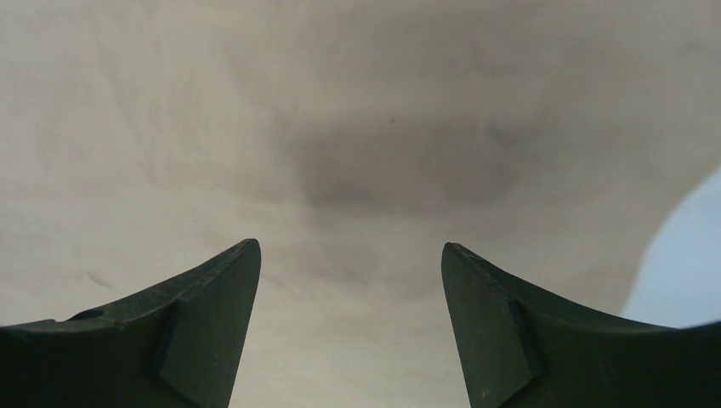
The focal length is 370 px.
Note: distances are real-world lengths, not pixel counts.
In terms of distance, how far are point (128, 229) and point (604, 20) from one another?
0.251 meters

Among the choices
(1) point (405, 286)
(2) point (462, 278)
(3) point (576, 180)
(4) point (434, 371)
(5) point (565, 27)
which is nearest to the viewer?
(2) point (462, 278)

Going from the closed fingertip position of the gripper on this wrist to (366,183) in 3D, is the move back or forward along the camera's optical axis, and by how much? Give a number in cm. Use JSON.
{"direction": "forward", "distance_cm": 3.7}

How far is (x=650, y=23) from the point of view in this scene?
15.7cm

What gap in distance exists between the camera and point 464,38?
160mm

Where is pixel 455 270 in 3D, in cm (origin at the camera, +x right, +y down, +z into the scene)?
(3.4, 2.4, 13.0)

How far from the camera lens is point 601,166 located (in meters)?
0.181

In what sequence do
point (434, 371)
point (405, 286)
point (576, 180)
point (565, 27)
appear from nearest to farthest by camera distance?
point (565, 27) → point (576, 180) → point (405, 286) → point (434, 371)

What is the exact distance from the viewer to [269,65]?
0.166 meters

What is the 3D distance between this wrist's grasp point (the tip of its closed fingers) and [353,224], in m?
0.046

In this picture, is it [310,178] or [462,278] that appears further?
[310,178]

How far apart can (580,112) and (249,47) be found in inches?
6.10

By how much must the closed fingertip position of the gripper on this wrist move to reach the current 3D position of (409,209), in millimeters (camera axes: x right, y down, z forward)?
(30, -15, 42)

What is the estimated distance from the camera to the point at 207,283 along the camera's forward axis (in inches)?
3.76

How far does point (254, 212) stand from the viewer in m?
0.193

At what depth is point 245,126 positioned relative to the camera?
176mm

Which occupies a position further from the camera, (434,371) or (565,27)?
(434,371)

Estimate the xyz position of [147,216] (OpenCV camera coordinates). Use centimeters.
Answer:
(-11.2, 0.7, 19.5)

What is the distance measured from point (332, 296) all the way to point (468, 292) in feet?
0.367

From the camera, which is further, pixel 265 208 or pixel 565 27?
pixel 265 208

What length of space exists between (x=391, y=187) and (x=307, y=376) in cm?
13.8

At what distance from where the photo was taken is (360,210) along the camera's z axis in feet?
0.629

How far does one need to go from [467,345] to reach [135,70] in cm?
18.0

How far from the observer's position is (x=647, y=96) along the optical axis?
168 millimetres

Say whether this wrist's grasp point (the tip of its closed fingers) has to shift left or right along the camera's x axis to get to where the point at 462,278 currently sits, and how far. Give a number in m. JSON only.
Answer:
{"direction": "right", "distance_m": 0.037}

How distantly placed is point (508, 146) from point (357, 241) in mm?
90

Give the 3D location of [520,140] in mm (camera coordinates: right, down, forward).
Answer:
(78, -30, 177)
